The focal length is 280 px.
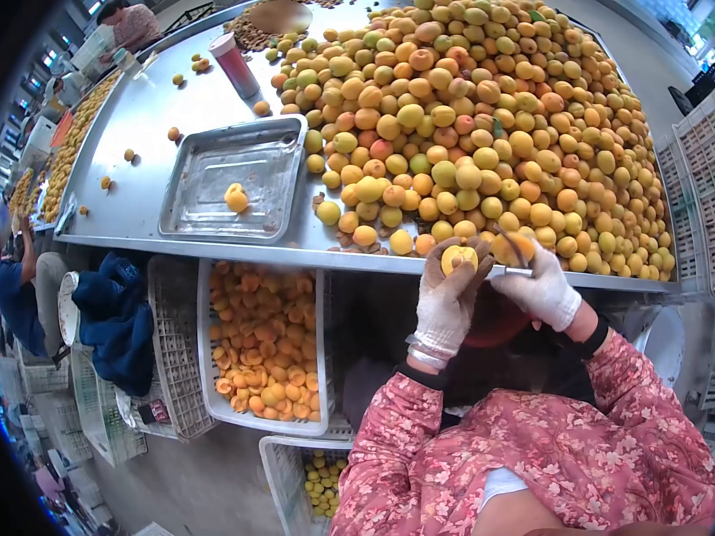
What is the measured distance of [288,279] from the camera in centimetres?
68.0

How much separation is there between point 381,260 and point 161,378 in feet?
2.089

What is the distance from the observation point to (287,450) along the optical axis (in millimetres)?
658

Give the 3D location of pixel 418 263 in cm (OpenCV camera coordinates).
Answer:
(9.6, -0.7, 42.4)

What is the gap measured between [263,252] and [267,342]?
11.44 inches

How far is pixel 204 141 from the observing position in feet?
1.752

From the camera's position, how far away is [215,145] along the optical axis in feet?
1.757

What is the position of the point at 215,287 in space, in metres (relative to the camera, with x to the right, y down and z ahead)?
(-0.389, 0.051, 0.677)

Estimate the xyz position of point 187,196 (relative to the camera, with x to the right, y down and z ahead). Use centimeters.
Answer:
(-40.1, -16.3, 53.5)

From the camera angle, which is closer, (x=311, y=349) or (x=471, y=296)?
(x=471, y=296)

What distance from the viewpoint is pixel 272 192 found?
0.504 m

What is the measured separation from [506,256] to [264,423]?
2.123 ft

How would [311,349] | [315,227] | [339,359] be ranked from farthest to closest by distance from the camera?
[339,359]
[311,349]
[315,227]

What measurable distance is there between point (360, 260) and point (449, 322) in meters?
0.172

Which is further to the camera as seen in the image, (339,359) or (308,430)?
(339,359)

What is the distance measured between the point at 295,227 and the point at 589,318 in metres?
0.508

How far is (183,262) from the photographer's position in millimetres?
745

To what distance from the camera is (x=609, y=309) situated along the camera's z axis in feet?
2.284

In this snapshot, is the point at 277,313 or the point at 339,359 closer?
the point at 277,313

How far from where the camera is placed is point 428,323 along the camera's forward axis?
1.062ft

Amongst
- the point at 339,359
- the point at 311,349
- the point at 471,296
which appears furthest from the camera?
the point at 339,359

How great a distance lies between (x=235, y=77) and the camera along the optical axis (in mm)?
500

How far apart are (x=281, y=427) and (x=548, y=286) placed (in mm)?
621
